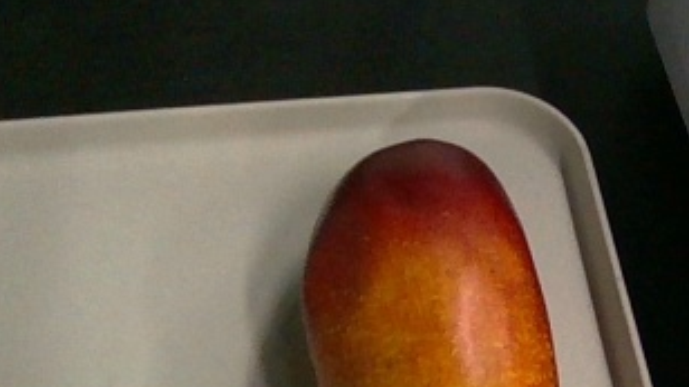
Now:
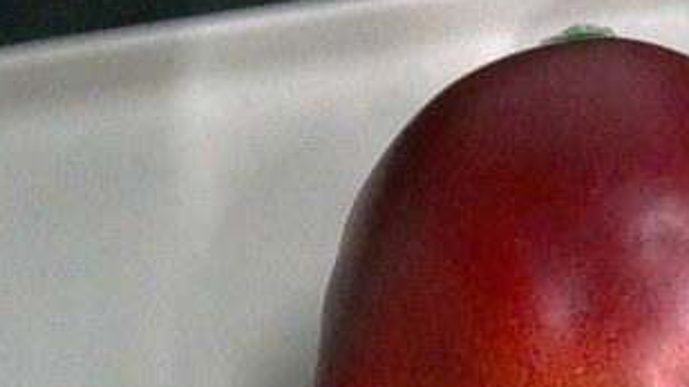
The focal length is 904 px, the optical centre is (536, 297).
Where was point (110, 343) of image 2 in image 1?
[141, 267]
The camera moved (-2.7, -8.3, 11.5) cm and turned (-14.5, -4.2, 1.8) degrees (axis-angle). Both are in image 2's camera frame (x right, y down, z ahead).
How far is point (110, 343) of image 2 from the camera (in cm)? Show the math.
Match in image 1: (141, 267)
Lens distortion: small
Corrected for the turn = (141, 267) rotated by (14.5, 4.2, -1.8) degrees = (200, 47)
Shift in y = 47 − 343 = -296 px
Pixels from centre = 47 − 297 = -250 px
Depth = (focal length × move down − pixels from centre × move ahead) ÷ shift = (904 × (-8.3) − (-250) × 11.5) ÷ (-296) = (-7503.2 − (-2875)) ÷ (-296) = -4628.2 ÷ (-296) = 15.6 cm
